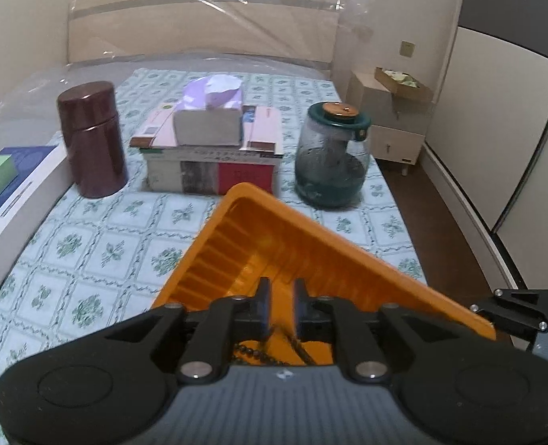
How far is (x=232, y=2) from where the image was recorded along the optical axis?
47.35 inches

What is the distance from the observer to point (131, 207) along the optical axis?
460 millimetres

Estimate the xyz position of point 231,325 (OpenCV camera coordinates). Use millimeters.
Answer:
(-13, 30, 84)

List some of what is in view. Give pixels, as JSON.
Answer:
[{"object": "necklace", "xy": [252, 352]}]

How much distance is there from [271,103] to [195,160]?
49.5 centimetres

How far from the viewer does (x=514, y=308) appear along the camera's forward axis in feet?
0.550

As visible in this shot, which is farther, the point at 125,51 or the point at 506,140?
the point at 125,51

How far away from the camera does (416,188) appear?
1.548 m

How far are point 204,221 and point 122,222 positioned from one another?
135 mm

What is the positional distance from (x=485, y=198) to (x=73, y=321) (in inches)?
59.04

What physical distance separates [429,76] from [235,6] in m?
1.196

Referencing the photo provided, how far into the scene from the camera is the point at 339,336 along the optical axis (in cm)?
7.5

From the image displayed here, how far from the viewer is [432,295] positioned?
196 millimetres

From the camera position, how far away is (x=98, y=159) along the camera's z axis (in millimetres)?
439

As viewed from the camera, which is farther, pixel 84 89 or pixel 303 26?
pixel 303 26

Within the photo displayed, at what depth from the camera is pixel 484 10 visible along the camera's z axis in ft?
2.999

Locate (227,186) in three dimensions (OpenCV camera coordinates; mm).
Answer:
(-78, -61, 493)

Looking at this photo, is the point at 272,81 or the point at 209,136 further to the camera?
the point at 272,81
